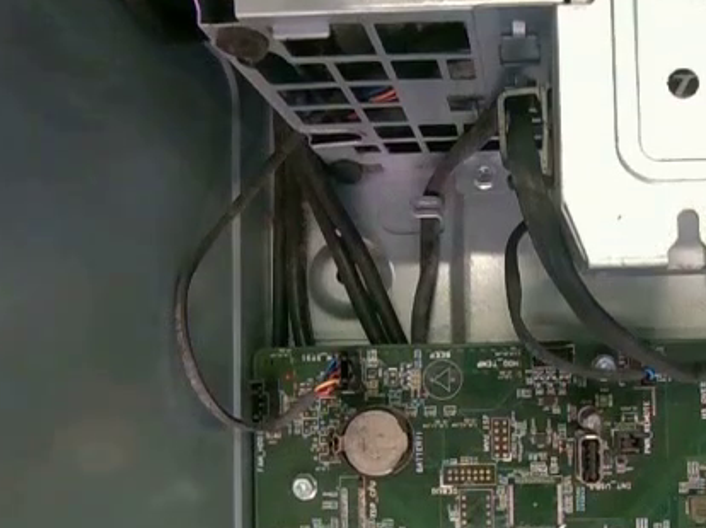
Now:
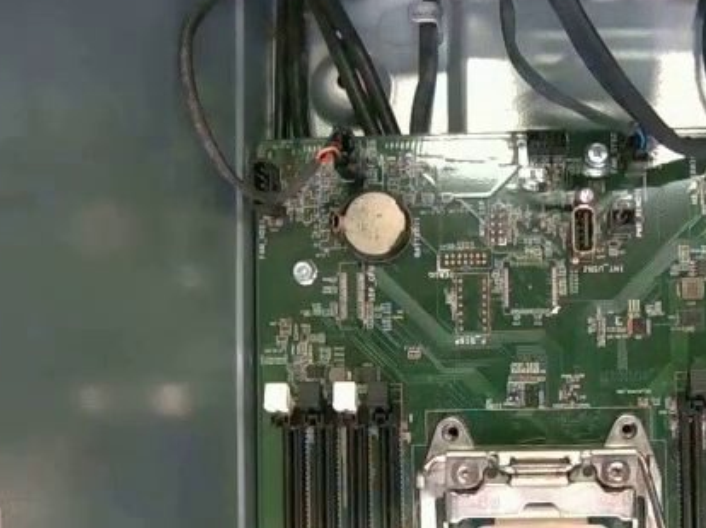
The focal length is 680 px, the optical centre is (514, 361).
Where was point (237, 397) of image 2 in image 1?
out of view
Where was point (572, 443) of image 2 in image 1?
out of view
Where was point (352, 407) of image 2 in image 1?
out of view
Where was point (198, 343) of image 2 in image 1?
out of view
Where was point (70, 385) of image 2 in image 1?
out of view
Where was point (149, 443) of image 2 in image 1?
out of view
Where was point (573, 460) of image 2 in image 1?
out of view
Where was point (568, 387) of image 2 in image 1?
out of view
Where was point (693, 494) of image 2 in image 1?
out of view
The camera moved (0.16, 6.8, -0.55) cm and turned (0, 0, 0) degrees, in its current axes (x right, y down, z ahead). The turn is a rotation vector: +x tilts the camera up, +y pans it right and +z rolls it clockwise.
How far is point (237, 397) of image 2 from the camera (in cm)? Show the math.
Match in image 1: out of view, so can't triangulate
Depth by eye ≈ 21.0 cm
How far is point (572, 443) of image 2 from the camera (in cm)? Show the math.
Match in image 1: out of view, so can't triangulate
Depth by eye ≈ 21.3 cm
